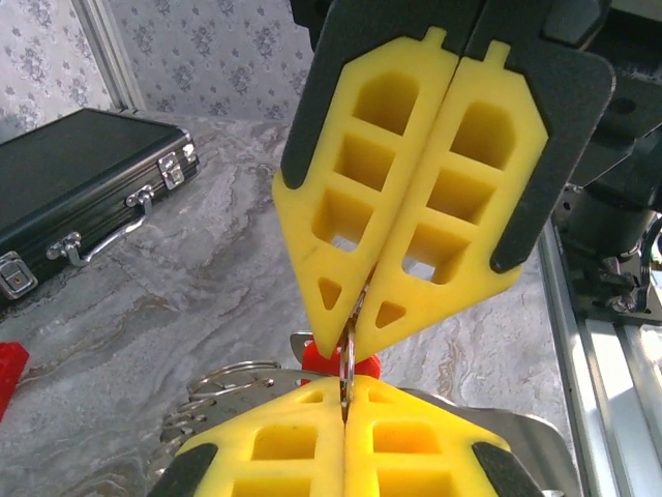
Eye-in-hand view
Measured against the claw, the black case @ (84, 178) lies left.
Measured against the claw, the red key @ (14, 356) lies left.
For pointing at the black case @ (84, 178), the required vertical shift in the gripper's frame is down.
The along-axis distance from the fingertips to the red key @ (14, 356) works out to 18.0 cm.
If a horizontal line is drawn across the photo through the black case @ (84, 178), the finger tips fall below it.
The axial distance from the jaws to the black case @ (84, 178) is 33.5 cm.
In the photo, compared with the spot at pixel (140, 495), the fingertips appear higher.
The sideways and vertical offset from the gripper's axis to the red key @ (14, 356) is 25.9 cm left and 14.3 cm down.
